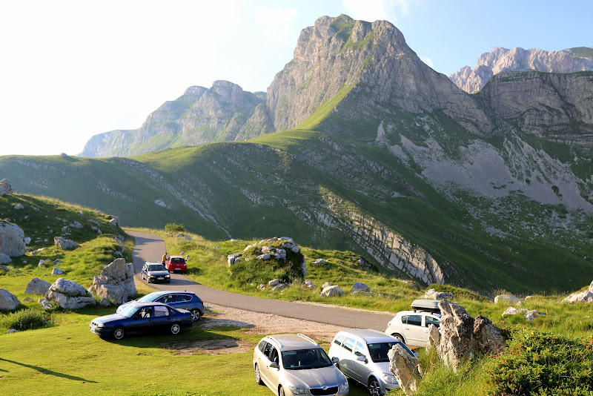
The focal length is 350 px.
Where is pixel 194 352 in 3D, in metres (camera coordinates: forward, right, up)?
(17.52, -5.13, -7.78)

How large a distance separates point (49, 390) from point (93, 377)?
6.09 feet

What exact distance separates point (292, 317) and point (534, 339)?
61.9 ft

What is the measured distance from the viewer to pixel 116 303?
26906mm

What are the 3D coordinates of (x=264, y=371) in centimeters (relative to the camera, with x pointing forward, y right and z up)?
(1275, -118, -637)

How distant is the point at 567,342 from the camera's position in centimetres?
794

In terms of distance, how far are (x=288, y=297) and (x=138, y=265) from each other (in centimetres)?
2371

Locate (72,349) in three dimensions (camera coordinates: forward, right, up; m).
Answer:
(16.48, -10.62, -7.18)

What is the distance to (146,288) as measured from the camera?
34.0 meters

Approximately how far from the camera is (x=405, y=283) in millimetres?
38125

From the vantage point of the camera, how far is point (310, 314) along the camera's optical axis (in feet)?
84.7

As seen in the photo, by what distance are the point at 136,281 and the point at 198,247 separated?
16.1m

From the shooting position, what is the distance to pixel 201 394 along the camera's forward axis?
37.6ft

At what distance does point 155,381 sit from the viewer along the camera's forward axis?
12.8 metres

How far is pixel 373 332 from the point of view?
15.0 m

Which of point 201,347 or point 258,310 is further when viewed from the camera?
point 258,310

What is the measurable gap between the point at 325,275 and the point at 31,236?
128ft

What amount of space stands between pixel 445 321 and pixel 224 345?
40.5ft

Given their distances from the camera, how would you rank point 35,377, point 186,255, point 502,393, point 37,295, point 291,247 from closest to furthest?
point 502,393 < point 35,377 < point 37,295 < point 291,247 < point 186,255

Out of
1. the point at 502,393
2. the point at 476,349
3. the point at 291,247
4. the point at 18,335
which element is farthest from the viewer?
the point at 291,247

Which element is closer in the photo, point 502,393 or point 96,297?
point 502,393

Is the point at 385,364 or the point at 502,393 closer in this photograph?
the point at 502,393

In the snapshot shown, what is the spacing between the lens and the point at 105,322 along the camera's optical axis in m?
18.4
